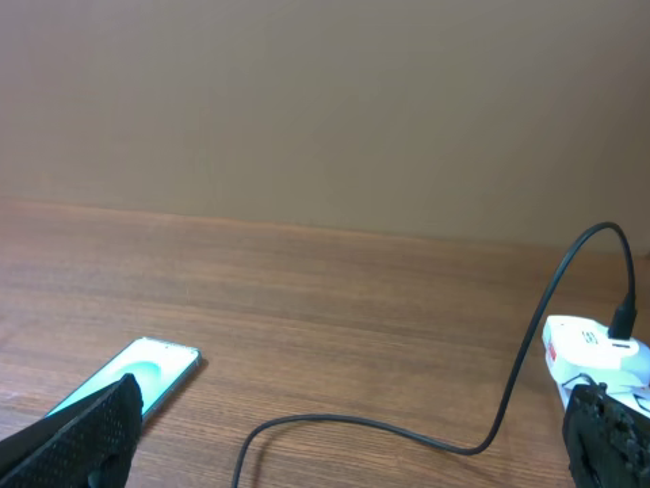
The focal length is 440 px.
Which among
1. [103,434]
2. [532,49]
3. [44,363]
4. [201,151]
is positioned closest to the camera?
[103,434]

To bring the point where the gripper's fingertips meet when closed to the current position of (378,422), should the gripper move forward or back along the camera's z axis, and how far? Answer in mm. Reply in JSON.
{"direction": "forward", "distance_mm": 229}

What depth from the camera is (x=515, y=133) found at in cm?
55.0

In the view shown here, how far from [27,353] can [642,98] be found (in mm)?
709

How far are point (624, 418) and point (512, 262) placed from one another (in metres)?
0.521

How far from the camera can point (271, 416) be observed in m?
0.333

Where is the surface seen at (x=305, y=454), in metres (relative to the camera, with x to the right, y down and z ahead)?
(-0.013, 0.144, 0.301)

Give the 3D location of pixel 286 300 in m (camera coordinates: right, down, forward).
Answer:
(-0.040, 0.061, 0.479)

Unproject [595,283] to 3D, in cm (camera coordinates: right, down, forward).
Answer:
(32.5, 4.8, 50.4)

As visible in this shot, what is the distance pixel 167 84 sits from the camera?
2.042 feet

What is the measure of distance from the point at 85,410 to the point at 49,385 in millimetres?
350

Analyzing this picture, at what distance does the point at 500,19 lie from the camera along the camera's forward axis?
501mm

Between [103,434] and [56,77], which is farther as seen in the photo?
[56,77]

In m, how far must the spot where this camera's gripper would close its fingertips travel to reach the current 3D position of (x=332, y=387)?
0.277

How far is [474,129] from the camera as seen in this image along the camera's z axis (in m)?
0.558

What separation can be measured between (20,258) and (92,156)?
0.648ft

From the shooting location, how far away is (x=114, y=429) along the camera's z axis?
8.6cm

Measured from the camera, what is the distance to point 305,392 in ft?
1.161

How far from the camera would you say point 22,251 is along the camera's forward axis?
1.933 ft

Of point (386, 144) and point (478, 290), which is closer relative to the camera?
point (478, 290)

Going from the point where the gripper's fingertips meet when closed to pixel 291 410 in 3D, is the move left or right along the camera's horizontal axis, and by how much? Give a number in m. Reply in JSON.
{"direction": "left", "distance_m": 0.031}

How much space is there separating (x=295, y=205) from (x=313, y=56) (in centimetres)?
20.8

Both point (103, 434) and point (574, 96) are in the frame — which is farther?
point (574, 96)

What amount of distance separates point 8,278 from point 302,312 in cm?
34.6

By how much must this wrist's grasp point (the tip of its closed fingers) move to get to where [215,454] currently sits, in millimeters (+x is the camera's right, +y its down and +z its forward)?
(-80, 109, 208)

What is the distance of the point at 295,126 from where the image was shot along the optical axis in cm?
60.9

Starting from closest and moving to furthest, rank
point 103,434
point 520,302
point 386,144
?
1. point 103,434
2. point 520,302
3. point 386,144
